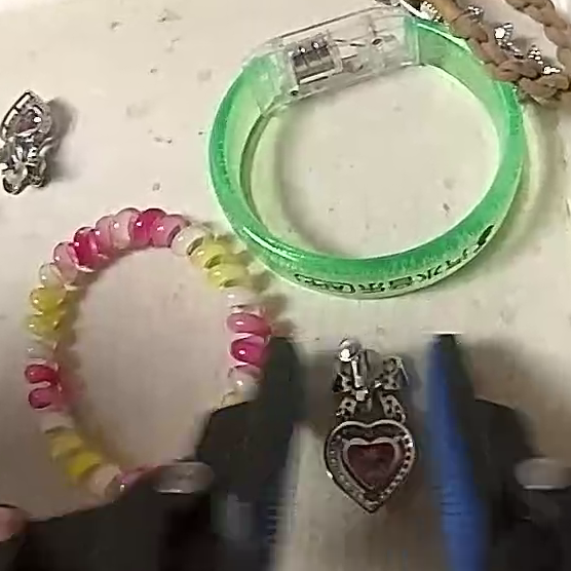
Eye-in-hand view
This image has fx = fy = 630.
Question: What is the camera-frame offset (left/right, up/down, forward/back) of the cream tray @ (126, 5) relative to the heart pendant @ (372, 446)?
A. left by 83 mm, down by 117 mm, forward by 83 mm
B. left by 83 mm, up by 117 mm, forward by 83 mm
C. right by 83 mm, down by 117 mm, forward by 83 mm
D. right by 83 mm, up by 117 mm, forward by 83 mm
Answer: B

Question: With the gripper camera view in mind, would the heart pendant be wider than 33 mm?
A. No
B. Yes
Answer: A

